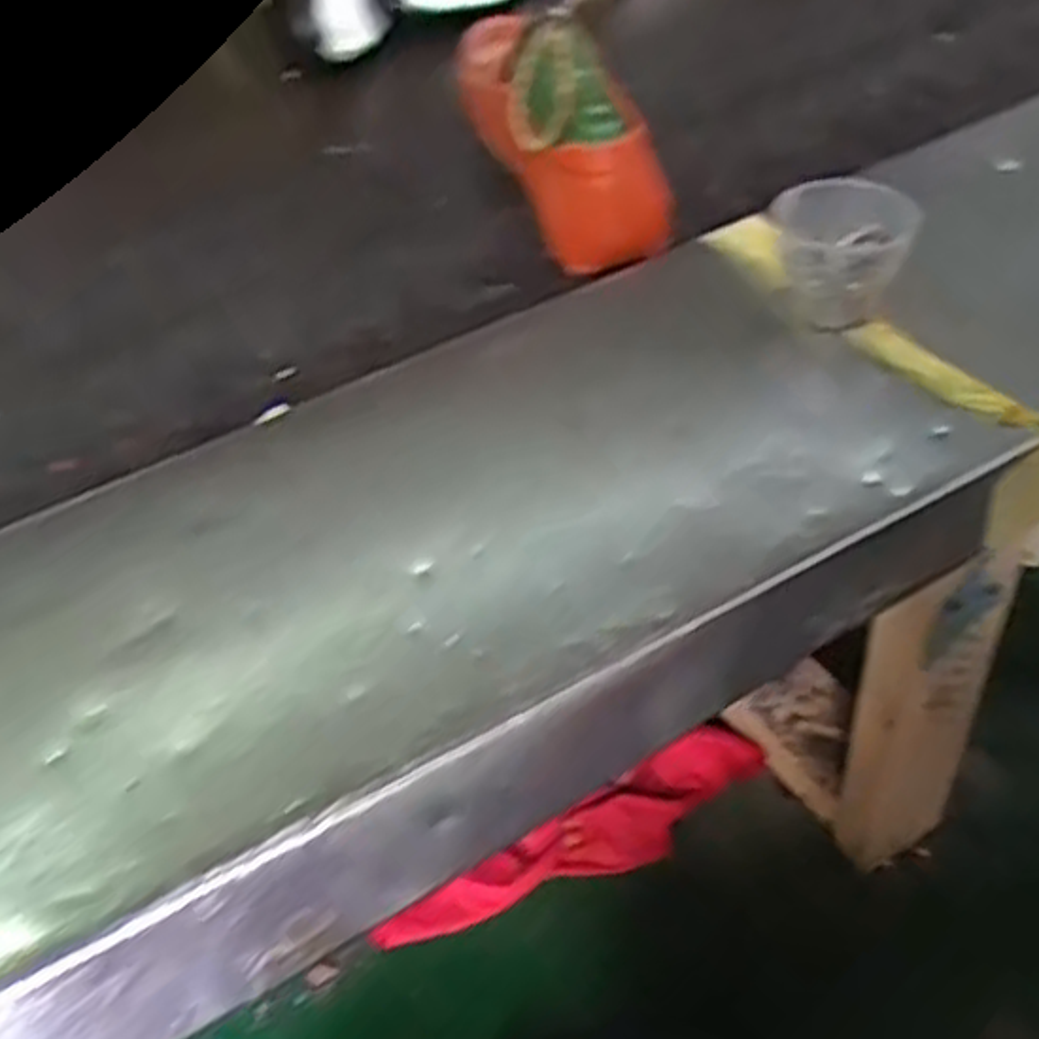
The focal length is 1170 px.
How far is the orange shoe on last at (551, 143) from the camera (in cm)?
71.5
